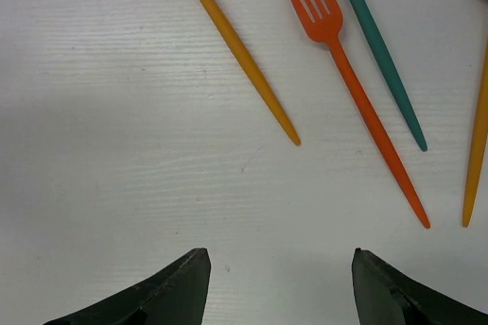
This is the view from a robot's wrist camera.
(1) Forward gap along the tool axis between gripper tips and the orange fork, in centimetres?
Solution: 15.0 centimeters
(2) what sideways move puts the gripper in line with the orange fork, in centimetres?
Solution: right: 2.0 centimeters
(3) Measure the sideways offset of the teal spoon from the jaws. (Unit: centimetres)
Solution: right: 5.8 centimeters
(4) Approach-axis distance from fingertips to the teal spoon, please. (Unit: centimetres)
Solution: 13.4 centimeters
